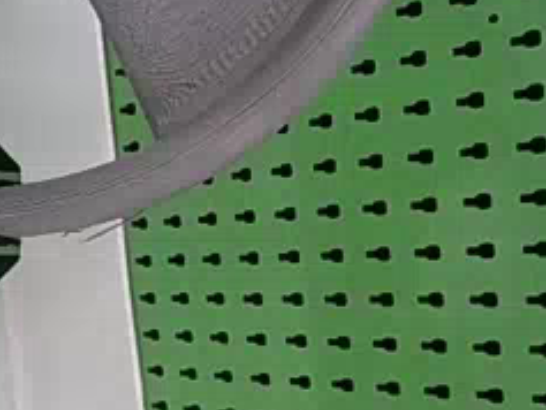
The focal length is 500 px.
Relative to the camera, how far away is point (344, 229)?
56.1cm

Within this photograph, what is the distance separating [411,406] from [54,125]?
501 mm

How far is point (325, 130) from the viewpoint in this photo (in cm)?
55.8

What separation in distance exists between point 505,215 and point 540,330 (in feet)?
0.38

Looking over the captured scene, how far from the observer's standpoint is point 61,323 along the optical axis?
52.8cm

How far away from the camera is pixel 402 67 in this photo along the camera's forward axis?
530mm

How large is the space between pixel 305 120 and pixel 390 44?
117 mm

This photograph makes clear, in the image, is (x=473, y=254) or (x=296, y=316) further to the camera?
(x=296, y=316)

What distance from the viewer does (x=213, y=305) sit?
61.8 cm

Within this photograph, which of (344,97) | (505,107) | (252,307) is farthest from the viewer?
(252,307)

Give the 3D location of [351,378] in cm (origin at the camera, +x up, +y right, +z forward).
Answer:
(-19.7, 8.7, 57.1)

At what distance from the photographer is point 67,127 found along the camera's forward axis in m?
0.56

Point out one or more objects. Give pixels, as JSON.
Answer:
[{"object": "wheel", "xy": [224, 148]}]

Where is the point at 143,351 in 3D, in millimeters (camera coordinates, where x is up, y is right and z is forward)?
(-198, -175, 654)

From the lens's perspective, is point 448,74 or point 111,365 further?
point 111,365

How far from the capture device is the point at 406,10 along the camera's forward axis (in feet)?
1.74

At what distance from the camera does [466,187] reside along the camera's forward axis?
1.708 ft

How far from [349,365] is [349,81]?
12.38 inches
